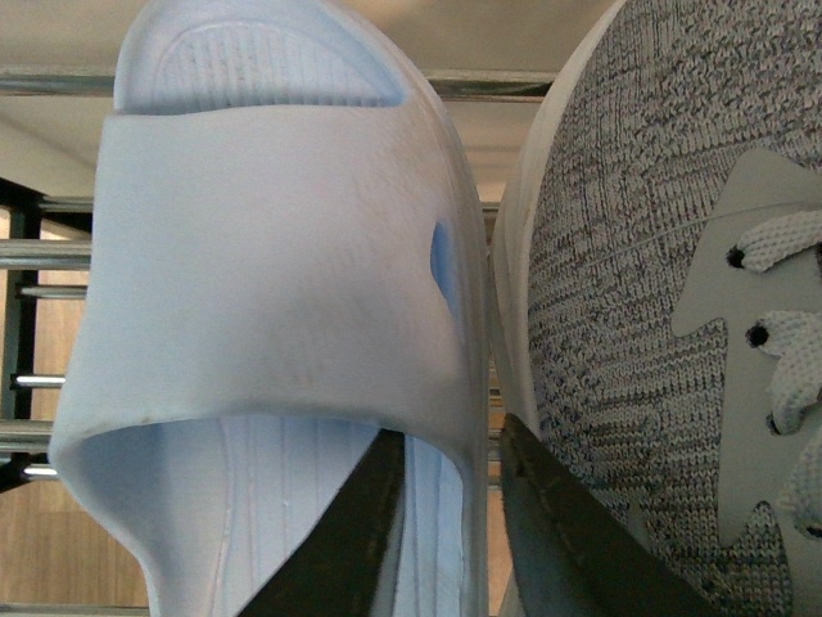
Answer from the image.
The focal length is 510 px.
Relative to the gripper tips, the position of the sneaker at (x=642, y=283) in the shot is higher.
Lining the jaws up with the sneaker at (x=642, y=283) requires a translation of 3.7 cm right and 2.6 cm up.
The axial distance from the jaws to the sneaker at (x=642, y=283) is 1.3 cm.
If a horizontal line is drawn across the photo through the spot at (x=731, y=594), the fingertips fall above it.
